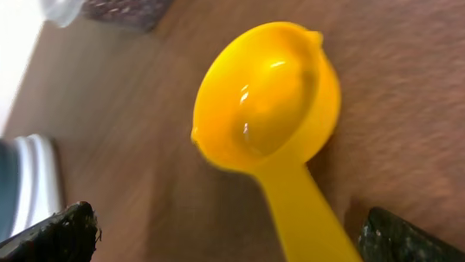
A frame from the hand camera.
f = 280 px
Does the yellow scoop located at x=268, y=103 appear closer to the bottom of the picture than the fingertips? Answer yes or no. No.
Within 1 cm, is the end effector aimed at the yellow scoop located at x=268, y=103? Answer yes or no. No
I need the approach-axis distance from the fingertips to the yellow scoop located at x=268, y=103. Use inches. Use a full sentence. Only counting the approach direction, the yellow scoop located at x=268, y=103 is forward of the fingertip plane by 2.3 in.
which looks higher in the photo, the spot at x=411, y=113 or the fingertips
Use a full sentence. In the photo, the spot at x=411, y=113 appears higher than the fingertips.
